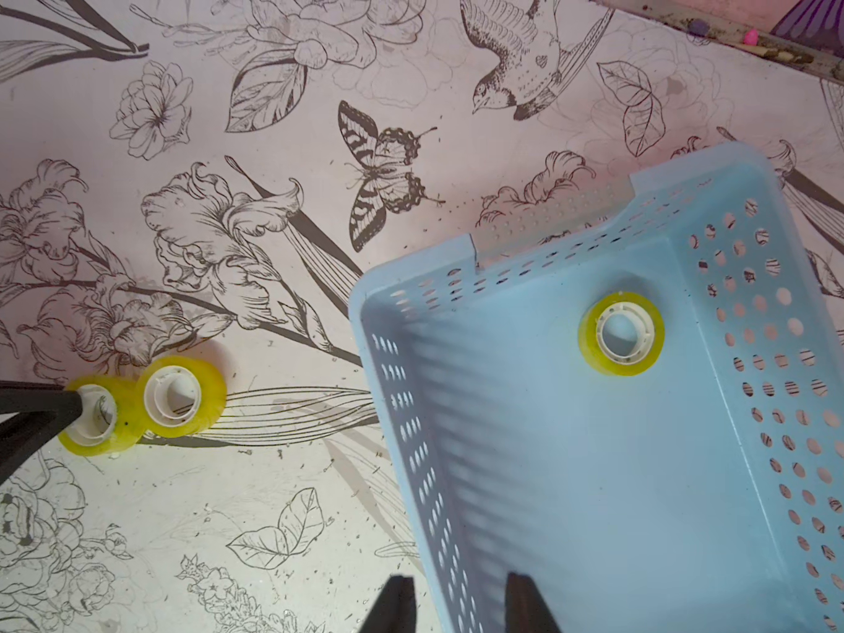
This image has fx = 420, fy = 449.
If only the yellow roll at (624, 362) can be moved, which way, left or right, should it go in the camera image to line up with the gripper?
left

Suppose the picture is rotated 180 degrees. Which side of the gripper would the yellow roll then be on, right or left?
left

